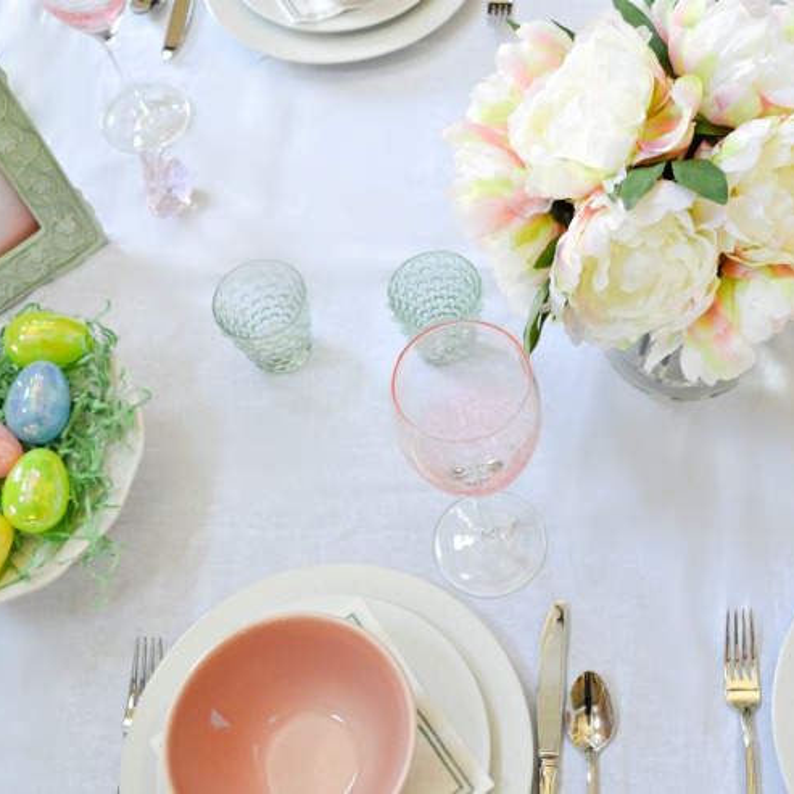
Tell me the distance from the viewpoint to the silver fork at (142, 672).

Its depth is about 86.9 cm.

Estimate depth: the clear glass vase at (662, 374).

Approximately 93.7 cm.

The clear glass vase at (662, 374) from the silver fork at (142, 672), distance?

Roughly 39.0 cm.

